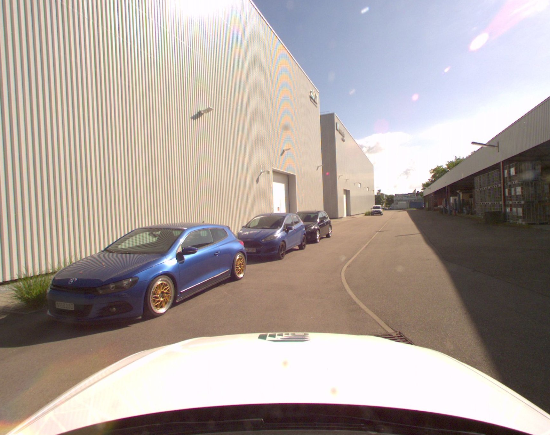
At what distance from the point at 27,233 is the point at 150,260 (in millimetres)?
4689

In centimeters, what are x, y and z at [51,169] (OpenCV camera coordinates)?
(-576, -121, 808)

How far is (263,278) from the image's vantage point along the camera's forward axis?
23.9ft

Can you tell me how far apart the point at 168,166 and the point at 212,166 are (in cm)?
309

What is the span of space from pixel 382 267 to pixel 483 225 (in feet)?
46.8

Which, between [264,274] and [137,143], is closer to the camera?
[264,274]

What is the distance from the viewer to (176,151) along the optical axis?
41.0 feet

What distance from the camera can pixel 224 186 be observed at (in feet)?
51.6

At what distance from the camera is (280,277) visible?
7.36 meters

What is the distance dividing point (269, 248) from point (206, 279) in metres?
3.78

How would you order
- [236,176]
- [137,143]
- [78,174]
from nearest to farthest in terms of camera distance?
[78,174]
[137,143]
[236,176]

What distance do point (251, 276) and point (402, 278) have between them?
3444mm

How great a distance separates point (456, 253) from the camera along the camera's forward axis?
8827mm

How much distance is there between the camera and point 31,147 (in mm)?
7626

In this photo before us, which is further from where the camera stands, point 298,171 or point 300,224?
point 298,171

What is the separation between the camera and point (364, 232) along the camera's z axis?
19605mm

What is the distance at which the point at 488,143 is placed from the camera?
20.0 m

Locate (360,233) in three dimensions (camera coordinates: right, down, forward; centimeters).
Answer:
(519, 98, 1887)

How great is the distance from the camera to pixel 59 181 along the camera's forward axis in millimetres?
8222

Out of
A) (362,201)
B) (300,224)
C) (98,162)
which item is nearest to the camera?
(98,162)

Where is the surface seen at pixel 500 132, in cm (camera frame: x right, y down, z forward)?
(1436, -533, 1957)

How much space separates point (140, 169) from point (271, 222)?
4999mm

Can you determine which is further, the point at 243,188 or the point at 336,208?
the point at 336,208
